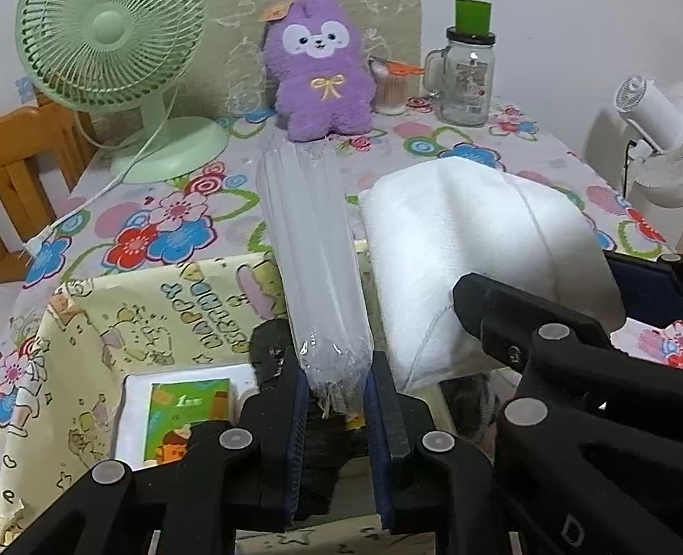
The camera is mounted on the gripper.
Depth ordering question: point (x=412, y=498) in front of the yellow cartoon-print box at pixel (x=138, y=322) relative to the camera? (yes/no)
Yes

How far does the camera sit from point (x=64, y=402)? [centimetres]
18.1 centimetres

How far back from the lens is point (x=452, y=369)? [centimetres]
13.3 centimetres

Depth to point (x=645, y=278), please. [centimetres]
9.8 centimetres

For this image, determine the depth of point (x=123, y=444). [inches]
8.9 inches

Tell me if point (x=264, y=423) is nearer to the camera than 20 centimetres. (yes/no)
Yes

